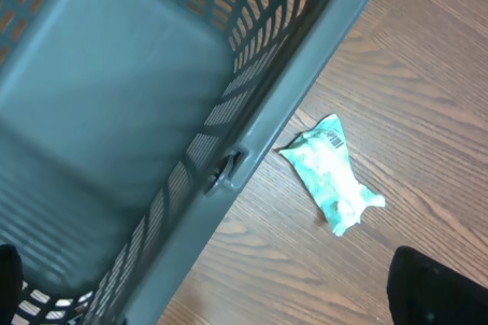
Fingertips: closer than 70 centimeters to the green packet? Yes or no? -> Yes
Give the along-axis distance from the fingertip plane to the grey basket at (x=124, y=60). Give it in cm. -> Roughly 35 centimeters
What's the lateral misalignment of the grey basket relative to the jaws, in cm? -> Left by 9 centimeters
